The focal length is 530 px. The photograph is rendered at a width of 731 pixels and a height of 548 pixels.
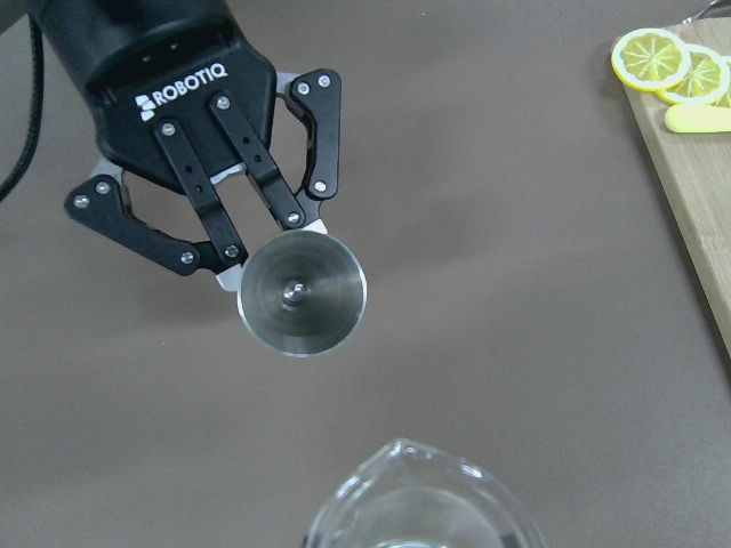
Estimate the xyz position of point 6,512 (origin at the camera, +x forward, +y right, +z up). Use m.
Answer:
(0.375, -0.258, -0.172)

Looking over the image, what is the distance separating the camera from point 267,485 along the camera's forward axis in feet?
1.215

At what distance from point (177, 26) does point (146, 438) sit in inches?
11.51

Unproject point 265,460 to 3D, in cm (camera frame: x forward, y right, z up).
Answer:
(37.5, -7.2, -13.4)

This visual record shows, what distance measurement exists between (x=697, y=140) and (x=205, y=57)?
365 millimetres

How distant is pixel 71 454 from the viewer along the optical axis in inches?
15.10

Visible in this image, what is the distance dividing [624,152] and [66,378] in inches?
18.41

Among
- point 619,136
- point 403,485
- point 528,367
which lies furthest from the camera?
point 619,136

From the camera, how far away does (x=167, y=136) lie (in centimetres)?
22.9

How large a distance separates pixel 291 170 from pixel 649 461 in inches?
13.42

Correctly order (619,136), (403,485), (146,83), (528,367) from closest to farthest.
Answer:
(146,83), (403,485), (528,367), (619,136)

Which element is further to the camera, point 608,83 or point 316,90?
point 608,83

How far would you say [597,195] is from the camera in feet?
1.357

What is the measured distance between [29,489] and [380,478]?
25.4 cm

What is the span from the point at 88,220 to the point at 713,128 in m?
0.425

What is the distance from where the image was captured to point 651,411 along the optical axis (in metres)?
0.368

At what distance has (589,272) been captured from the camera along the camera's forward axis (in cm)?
39.8

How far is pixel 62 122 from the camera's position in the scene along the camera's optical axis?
46.1cm

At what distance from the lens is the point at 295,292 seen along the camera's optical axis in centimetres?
24.6

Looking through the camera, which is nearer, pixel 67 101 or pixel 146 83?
pixel 146 83

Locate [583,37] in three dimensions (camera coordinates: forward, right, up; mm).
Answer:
(452, 185, 202)

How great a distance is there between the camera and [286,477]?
37.1cm
